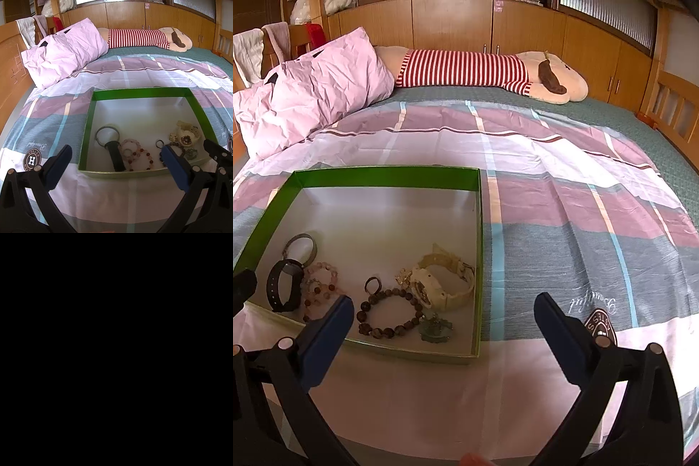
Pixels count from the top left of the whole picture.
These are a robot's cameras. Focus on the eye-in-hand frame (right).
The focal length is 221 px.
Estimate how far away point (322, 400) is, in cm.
15.0
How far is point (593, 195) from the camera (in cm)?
32.8
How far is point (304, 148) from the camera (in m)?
0.455
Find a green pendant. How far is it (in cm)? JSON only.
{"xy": [436, 328], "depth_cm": 20.2}
